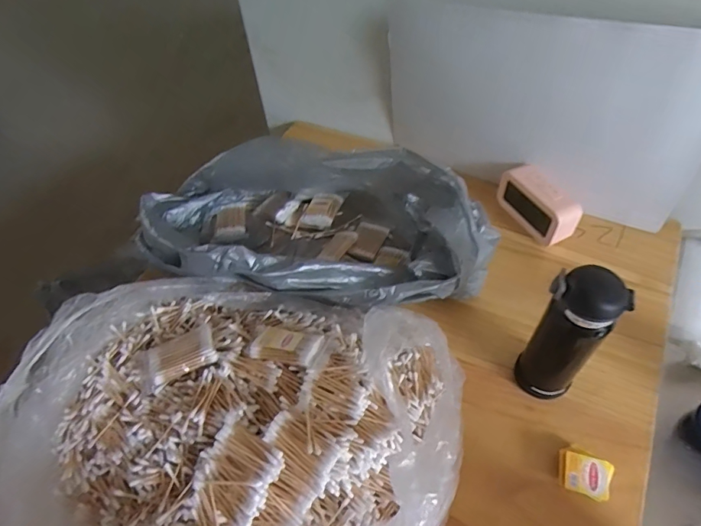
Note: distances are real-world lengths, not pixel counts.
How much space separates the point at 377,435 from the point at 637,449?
0.322 meters

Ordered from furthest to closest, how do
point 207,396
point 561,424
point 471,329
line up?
point 471,329
point 561,424
point 207,396

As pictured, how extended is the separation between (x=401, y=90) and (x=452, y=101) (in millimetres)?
93

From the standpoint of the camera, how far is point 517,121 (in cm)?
73.4

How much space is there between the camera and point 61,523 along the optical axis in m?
0.446

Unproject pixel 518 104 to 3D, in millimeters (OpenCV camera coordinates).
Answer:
(277, -261, 719)

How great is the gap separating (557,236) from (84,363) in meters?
0.678

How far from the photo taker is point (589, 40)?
0.607m

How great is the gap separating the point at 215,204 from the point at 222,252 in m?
0.242

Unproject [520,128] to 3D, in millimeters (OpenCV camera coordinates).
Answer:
(286, -228, 738)

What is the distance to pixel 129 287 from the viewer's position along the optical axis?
56.7cm

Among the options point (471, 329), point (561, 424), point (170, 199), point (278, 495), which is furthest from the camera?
point (170, 199)

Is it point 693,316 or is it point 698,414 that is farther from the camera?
point 693,316

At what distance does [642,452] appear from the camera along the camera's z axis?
1.690 ft

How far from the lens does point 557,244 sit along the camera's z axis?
2.314 ft

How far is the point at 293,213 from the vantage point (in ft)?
2.533

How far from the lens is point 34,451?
18.01 inches

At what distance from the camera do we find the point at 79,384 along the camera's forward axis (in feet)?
1.656

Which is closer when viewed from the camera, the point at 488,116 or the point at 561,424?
the point at 561,424

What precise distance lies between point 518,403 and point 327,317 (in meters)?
0.271

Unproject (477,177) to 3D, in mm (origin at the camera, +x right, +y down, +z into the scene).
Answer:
(233, -157, 802)

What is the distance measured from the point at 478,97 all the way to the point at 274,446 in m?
0.637
